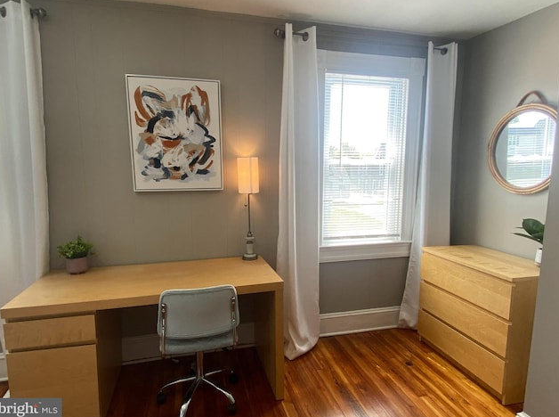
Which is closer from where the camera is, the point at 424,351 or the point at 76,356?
the point at 76,356

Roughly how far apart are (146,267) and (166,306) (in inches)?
26.7

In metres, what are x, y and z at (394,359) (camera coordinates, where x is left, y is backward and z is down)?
(-0.92, -2.46, 1.20)

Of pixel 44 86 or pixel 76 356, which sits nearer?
pixel 76 356

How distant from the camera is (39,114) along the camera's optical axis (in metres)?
2.03

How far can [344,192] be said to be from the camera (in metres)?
2.74

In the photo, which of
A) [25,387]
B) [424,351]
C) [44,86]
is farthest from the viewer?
[424,351]

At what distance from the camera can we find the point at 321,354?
8.31ft

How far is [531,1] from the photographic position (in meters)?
2.14

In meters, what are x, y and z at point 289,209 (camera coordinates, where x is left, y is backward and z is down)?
(-0.08, -2.42, 0.01)

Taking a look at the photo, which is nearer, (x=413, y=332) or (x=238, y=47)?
(x=238, y=47)

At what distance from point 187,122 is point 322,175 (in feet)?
3.86

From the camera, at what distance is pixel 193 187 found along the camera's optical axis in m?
2.34

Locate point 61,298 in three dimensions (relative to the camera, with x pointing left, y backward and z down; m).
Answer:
(1.20, -1.69, 0.49)

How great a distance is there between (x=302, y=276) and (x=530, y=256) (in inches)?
67.9

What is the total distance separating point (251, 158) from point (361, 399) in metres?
1.81

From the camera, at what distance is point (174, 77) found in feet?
7.37

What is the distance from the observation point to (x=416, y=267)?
2.84m

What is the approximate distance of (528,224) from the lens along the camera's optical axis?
6.80ft

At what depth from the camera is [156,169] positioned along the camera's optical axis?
89.1 inches

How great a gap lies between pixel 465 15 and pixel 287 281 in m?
2.47

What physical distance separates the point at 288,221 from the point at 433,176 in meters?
1.42

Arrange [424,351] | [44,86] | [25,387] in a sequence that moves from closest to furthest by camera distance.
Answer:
1. [25,387]
2. [44,86]
3. [424,351]
